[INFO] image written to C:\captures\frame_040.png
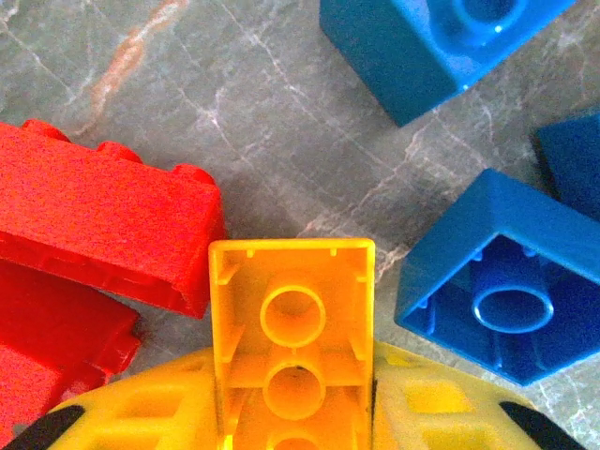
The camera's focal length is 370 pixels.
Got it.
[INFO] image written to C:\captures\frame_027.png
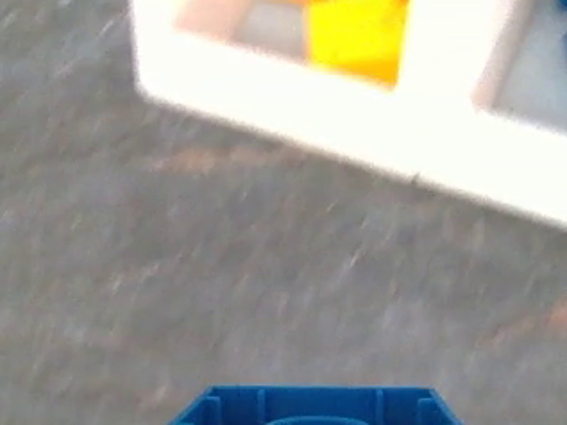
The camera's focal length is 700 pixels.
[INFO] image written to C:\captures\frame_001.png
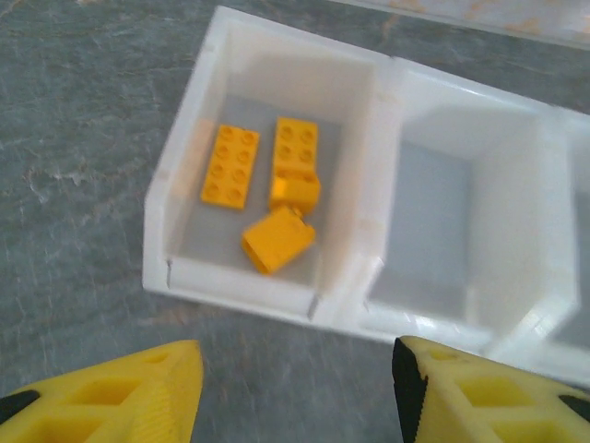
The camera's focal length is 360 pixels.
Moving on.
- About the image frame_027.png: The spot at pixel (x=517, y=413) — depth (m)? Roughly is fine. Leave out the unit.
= 0.23
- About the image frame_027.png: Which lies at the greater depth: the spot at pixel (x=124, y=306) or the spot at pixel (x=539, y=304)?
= spot at pixel (x=124, y=306)
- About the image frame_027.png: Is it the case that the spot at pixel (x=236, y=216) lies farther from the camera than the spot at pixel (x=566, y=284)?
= yes
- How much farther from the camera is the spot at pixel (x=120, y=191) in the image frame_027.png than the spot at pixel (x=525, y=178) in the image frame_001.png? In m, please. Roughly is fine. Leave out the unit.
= 0.06
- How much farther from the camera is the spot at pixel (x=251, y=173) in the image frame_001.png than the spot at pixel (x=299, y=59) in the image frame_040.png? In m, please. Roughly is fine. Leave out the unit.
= 0.19
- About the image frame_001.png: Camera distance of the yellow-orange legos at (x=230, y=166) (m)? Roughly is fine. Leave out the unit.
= 0.27
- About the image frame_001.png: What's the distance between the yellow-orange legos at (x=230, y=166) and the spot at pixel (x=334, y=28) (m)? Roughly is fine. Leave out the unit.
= 0.19
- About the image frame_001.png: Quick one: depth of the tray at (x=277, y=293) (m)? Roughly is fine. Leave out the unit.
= 0.22
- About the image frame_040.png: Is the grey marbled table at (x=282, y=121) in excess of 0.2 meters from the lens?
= no
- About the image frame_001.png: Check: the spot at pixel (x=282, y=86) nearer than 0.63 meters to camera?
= yes
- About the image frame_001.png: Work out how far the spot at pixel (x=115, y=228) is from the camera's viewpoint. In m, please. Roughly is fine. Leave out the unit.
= 0.26
